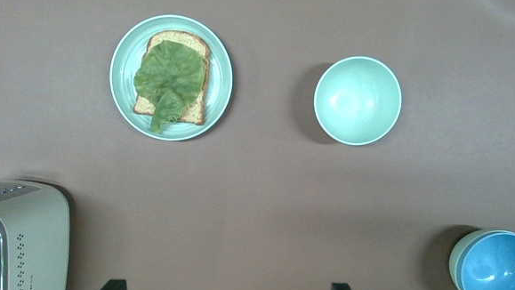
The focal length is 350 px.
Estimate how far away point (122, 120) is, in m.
0.590
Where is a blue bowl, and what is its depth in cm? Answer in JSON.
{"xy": [490, 260], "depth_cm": 59.1}
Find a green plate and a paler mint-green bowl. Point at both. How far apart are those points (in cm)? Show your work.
Green plate: at (130, 51), depth ≈ 56.5 cm
Paler mint-green bowl: at (358, 100), depth ≈ 57.3 cm
Offset across the image ≈ 38.5 cm
Depth offset = 57.3 - 56.5 = 0.8 cm
Straight-line distance = sqrt(offset across the image^2 + depth offset^2) = sqrt(38.5^2 + 0.8^2) = 38.5 cm
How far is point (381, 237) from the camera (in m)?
0.609
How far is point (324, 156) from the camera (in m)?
0.594
